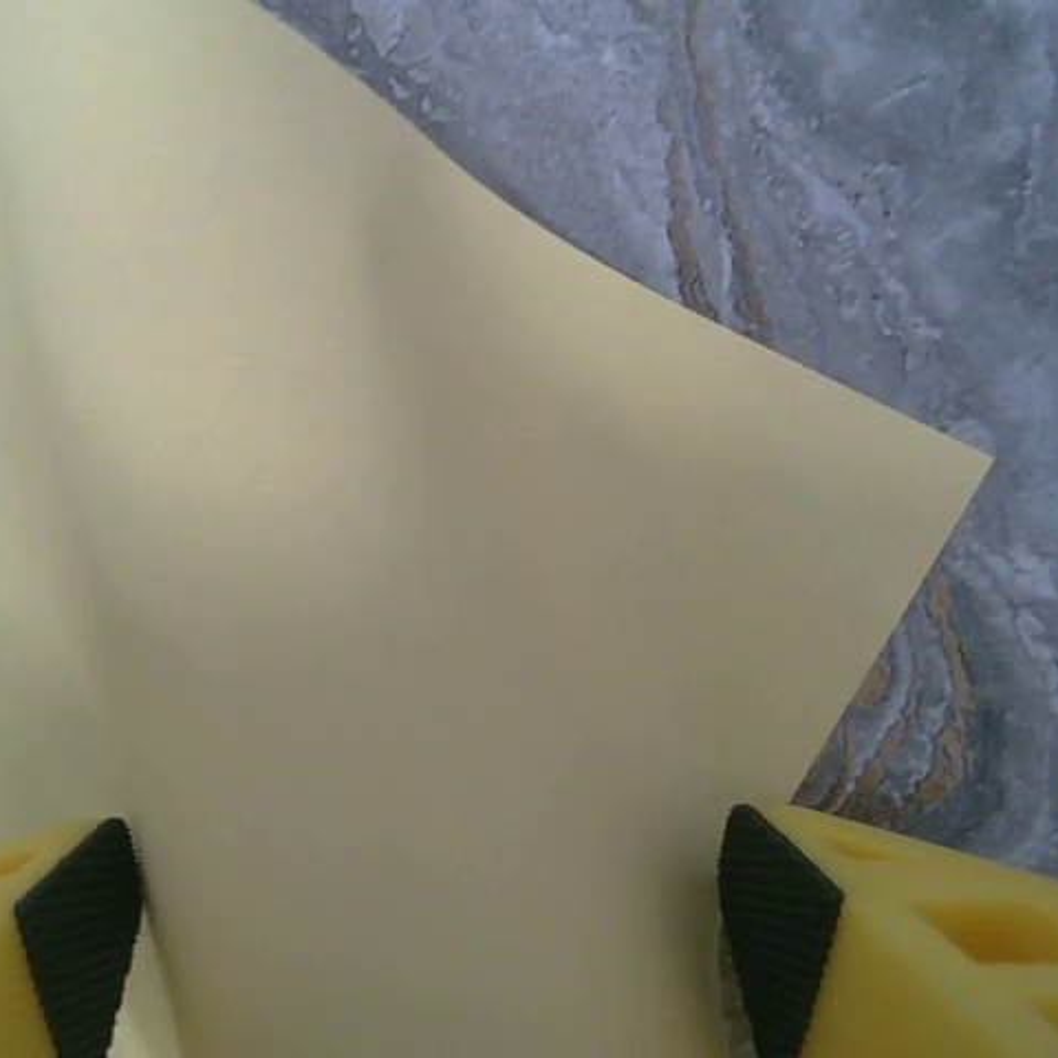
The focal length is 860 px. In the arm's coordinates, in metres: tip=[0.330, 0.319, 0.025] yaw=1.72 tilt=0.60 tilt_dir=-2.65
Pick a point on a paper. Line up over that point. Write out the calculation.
Paper: pixel (162, 419)
Spot straight below the gripper: (441, 840)
Gap right in the image ≈ -0.035 m
Gap up in the image ≈ 0.053 m
Image right, in the arm's axes = (cos(yaw), sin(yaw)) = (cos(1.72), sin(1.72)) = (-0.149, 0.989)
Image up, in the arm's axes = (-sin(yaw), cos(yaw)) = (-0.989, -0.149)
Move = gap right * image right + gap up * image up = -0.035 * (-0.149, 0.989) + 0.053 * (-0.989, -0.149) = (-0.047, -0.043) m
Goal = tip + move = (0.330, 0.319) + (-0.047, -0.043) = (0.283, 0.276) m
Length of the move = sqrt((-0.047)^2 + (-0.043)^2) = 0.064 m
Lined up before the move (within 0.02 m)? 0.064 >= 0.02, so no
